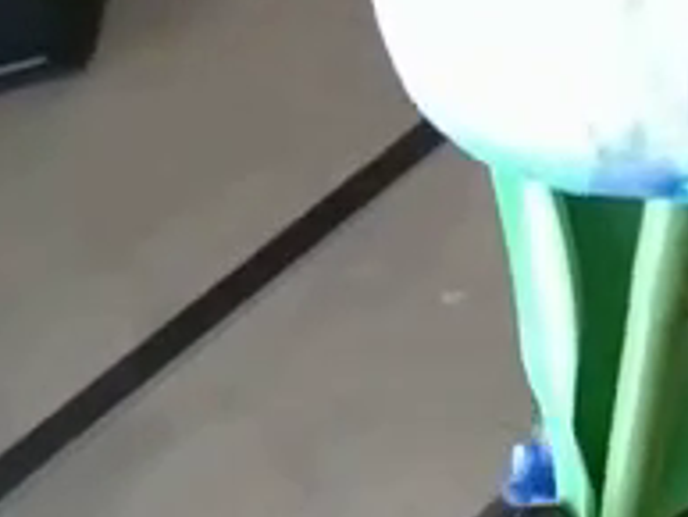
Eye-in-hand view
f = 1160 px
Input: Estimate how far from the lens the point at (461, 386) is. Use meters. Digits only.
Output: 1.49
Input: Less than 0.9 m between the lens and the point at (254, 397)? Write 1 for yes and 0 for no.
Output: 0
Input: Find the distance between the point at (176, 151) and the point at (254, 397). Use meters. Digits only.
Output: 0.58
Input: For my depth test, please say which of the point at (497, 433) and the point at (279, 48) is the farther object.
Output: point at (279, 48)
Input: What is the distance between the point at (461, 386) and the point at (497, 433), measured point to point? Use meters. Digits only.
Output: 0.09
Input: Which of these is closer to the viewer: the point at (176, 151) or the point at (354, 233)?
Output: point at (354, 233)
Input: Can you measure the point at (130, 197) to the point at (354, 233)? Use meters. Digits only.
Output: 0.44
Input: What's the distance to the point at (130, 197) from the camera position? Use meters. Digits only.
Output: 1.98
